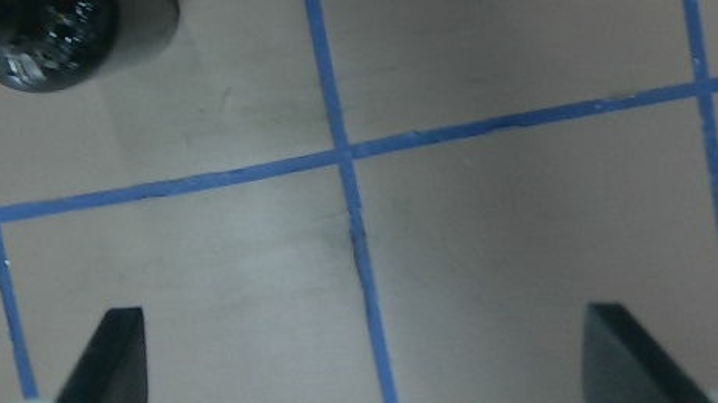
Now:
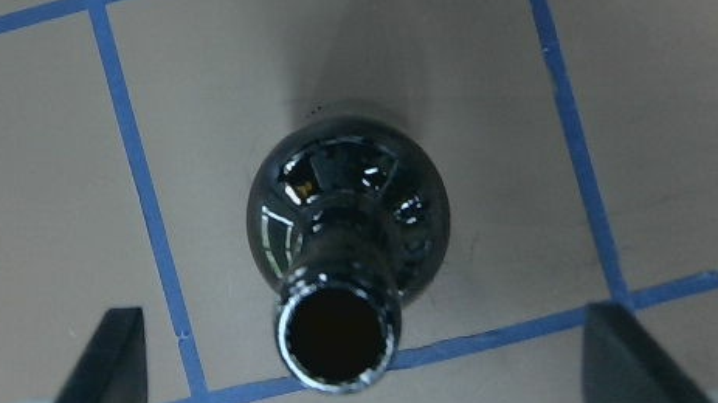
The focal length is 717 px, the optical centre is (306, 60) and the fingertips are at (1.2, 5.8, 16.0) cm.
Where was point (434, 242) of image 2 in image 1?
[100, 36]
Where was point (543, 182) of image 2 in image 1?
[286, 48]
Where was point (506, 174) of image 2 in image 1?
[255, 39]
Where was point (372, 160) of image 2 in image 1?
out of view
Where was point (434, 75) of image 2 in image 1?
out of view
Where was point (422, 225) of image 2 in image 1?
[89, 22]
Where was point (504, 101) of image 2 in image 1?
out of view
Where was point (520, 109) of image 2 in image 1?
out of view
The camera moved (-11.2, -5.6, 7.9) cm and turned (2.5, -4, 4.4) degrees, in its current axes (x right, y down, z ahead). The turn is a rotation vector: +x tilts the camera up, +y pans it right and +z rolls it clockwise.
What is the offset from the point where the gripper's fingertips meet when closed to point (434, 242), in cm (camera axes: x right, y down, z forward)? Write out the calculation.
Same point in image 1: (100, 36)
Lens distortion: small
With the camera's turn undone = (100, 36) rotated by (-2.5, 4, -4.4) degrees = (153, 81)
Parallax in x = 153 − 434 = -281 px
Pixels from centre = 153 − 306 = -153 px
Depth = (focal length × move right − pixels from centre × move ahead) / parallax = (717 × (-11.2) − (-153) × 7.9) / (-281) = (-8030.4 − (-1208.7)) / (-281) = -6821.7 / (-281) = 24.3 cm
Right of the camera = (x − centre x) × depth / focal length = (434 − 306) × 24.3 / 717 = 4.3 cm
Down from the camera = (y − centre y) × depth / focal length = (242 − 60) × 24.3 / 717 = 6.2 cm
From the fingertips = (right, down, depth) − fingertips = (4.3, 6.2, 24.3) − (1.2, 5.8, 16.0) = (3.1, 0.4, 8.3) cm
Between the fingers? no
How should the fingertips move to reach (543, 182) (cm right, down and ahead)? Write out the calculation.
Same point in image 1: (286, 48)
Lens distortion: small
With the camera's turn undone = (286, 48) rotated by (-2.5, 4, -4.4) degrees = (336, 79)
Parallax in x = 336 − 543 = -207 px
Pixels from centre = 336 − 306 = 30 px
Depth = (focal length × move right − pixels from centre × move ahead) / parallax = (717 × (-11.2) − 30 × 7.9) / (-207) = (-8030.4 − 237) / (-207) = -8267.4 / (-207) = 39.9 cm
Right of the camera = (x − centre x) × depth / focal length = (543 − 306) × 39.9 / 717 = 13.2 cm
Down from the camera = (y − centre y) × depth / focal length = (182 − 60) × 39.9 / 717 = 6.8 cm
From the fingertips = (right, down, depth) − fingertips = (13.2, 6.8, 39.9) − (1.2, 5.8, 16.0) = (12.0, 1.0, 23.9) cm
Between the fingers? no
